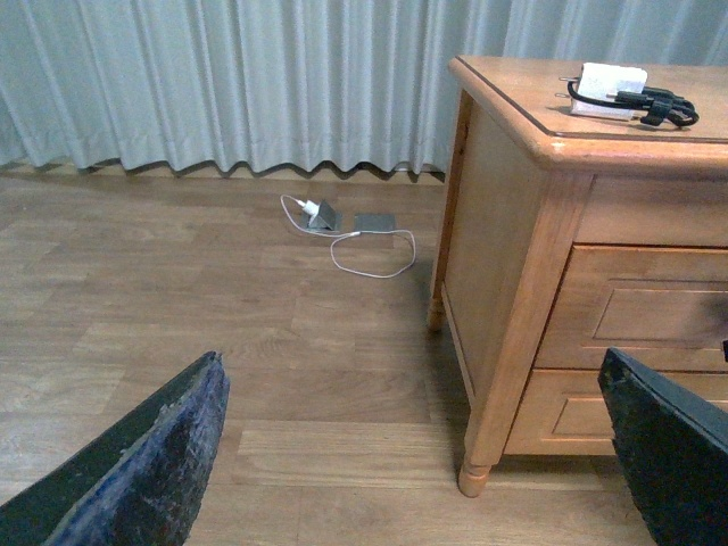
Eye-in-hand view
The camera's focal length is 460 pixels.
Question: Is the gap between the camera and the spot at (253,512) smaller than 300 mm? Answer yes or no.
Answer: no

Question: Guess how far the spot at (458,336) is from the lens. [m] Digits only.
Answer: 0.726

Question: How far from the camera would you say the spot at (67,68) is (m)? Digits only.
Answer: 1.434

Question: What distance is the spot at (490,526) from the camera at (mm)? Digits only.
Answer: 611

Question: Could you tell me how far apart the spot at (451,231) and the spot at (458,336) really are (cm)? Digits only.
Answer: 19.0

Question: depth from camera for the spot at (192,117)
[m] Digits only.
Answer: 1.535

